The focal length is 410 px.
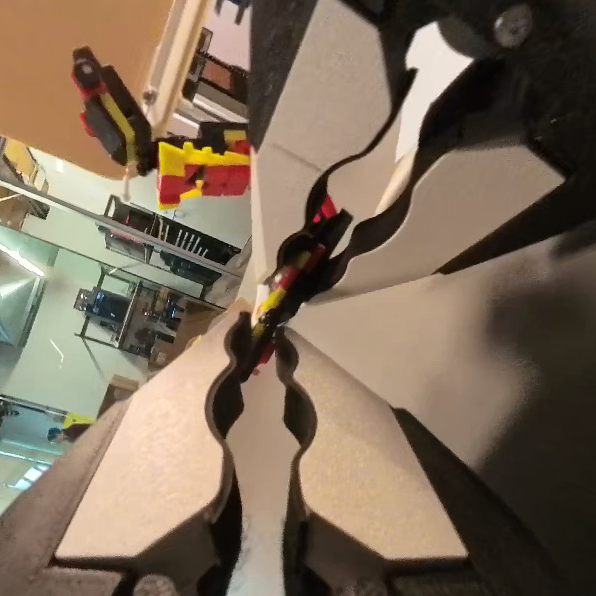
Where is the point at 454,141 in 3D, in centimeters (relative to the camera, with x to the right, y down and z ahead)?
(3.6, -3.5, 10.9)

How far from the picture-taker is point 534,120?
10.1 centimetres

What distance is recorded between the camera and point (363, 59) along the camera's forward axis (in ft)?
0.322

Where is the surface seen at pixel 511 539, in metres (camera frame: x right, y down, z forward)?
(0.035, 0.040, 0.064)

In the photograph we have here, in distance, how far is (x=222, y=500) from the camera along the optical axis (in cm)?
6.6

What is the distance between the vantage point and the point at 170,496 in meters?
0.066

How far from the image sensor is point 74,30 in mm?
417

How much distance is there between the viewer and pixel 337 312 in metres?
0.257

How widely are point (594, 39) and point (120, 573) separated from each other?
117 millimetres

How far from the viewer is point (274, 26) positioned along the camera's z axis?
0.323 feet

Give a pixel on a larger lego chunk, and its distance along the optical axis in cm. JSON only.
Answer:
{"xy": [200, 171], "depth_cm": 15.4}

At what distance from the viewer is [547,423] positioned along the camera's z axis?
11.0cm
